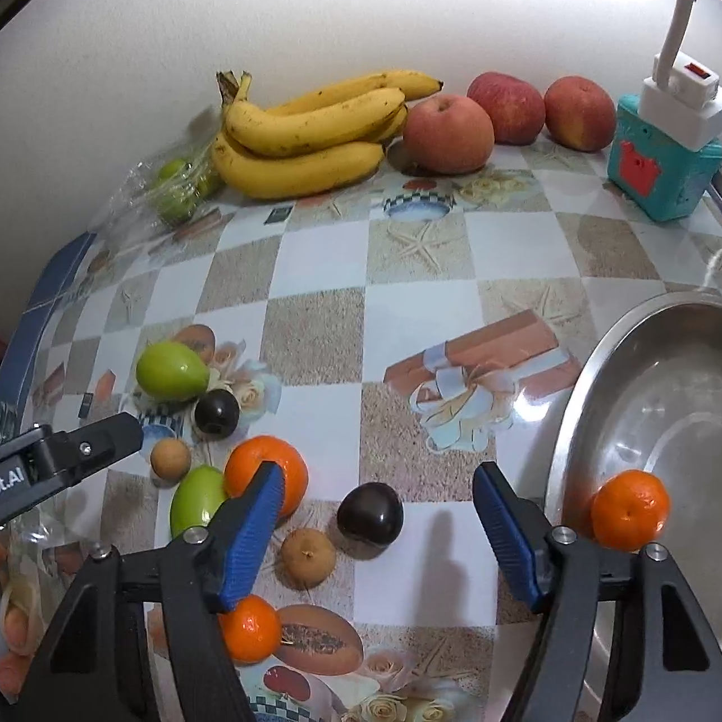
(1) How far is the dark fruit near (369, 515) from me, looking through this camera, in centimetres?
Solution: Looking through the camera, the dark fruit near (369, 515) is about 13.2cm away.
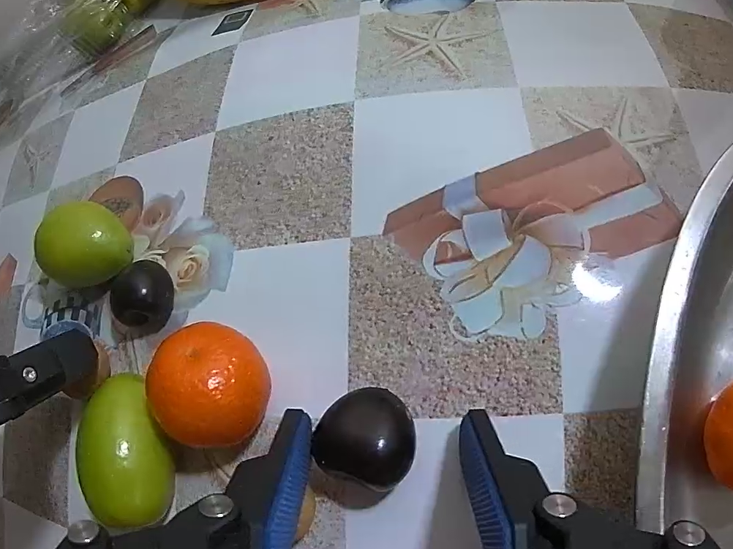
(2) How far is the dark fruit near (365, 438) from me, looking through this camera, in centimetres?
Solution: Looking through the camera, the dark fruit near (365, 438) is about 11.3cm away.
